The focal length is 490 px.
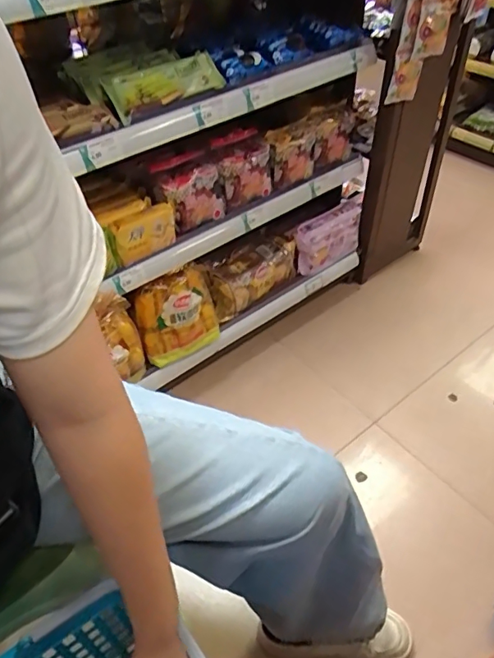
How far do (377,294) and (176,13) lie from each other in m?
1.100

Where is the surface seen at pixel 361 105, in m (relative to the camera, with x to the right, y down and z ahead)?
(0.328, -0.641, 1.411)

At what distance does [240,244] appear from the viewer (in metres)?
1.284

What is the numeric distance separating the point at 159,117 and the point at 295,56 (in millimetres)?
361

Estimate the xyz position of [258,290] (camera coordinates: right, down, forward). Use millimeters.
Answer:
(28, -95, 1229)

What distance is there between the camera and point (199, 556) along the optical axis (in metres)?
0.553

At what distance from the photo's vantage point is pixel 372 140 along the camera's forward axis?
124.5 centimetres

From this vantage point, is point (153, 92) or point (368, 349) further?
point (368, 349)

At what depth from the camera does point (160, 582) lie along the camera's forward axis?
16.57 inches

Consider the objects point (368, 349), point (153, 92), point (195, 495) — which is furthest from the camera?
point (368, 349)

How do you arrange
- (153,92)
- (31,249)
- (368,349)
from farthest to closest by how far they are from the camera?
(368,349) > (153,92) > (31,249)

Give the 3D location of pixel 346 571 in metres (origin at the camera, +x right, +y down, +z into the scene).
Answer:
(0.127, 0.309, 0.626)

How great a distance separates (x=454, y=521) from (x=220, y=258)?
80.8 centimetres

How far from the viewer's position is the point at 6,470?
411 millimetres

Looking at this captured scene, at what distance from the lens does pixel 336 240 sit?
1.317 metres

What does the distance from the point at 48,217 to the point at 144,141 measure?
0.598 metres

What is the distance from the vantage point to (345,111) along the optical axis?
1159 mm

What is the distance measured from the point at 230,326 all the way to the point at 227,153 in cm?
40.0

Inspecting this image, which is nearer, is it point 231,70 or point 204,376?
point 231,70

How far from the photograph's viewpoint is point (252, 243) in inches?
50.67

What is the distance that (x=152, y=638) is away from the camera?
0.425 m

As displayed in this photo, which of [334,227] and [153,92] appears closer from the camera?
[153,92]

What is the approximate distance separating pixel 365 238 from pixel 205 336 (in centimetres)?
54.9
